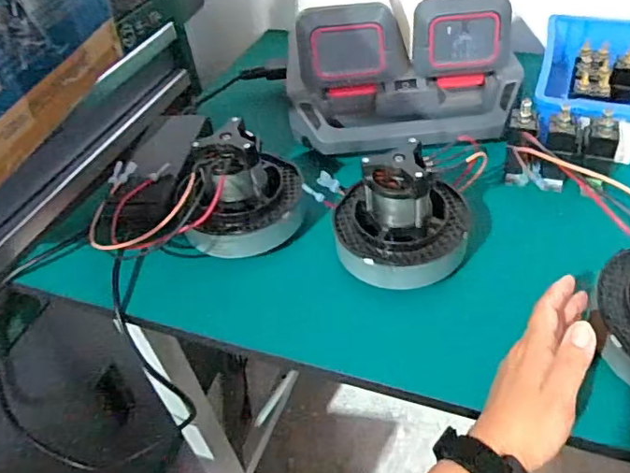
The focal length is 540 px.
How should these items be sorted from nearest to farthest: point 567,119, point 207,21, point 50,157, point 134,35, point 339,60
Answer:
point 567,119, point 339,60, point 50,157, point 134,35, point 207,21

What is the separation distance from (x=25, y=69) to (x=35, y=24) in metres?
0.042

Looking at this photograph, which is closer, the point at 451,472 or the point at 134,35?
the point at 451,472

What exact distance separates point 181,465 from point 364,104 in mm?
703

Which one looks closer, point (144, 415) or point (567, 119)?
point (567, 119)

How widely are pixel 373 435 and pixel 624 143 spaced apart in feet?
2.763

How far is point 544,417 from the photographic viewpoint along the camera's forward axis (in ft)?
1.111

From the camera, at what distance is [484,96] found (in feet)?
2.091

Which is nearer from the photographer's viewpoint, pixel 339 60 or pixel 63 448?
pixel 339 60

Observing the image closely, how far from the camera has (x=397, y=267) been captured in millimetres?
473

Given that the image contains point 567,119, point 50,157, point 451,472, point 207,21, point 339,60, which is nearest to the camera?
point 451,472

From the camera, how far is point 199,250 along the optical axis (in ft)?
1.809

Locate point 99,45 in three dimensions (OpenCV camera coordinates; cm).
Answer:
(-22.0, -19.9, 56.7)

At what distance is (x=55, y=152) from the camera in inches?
26.07

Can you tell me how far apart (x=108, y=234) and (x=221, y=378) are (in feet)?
2.400

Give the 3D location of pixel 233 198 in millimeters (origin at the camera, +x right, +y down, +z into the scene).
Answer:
(-76, -39, 531)

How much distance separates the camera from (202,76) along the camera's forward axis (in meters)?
1.040

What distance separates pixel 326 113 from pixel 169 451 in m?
0.650

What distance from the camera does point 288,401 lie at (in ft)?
3.741

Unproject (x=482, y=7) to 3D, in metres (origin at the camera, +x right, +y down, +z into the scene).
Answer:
(0.186, -0.253, 0.562)

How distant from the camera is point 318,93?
0.628 metres

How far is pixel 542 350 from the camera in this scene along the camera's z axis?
35.7 centimetres

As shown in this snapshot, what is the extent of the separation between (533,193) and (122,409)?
67.9cm
